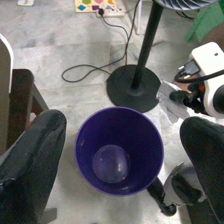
Is it the case that the crumpled white paper @ (169, 100) lies farther from the camera than the bin @ (118, 149)? Answer: nope
is point (2, 18) further away than 100 inches from cam Answer: nope
How far does the camera sit from point (116, 10), in inches? Answer: about 49 inches
I want to know how far point (6, 120) is from the camera. In inches, please. Answer: about 13 inches
ok so point (32, 90) and point (4, 141), which one is further away from the camera in this shot Answer: point (32, 90)
From where the camera is, is point (91, 182) the more distant one compared to point (169, 64)? Answer: nope
Estimate the true distance between point (32, 90) and the crumpled white paper @ (169, 100). In inches, please. Answer: about 14 inches
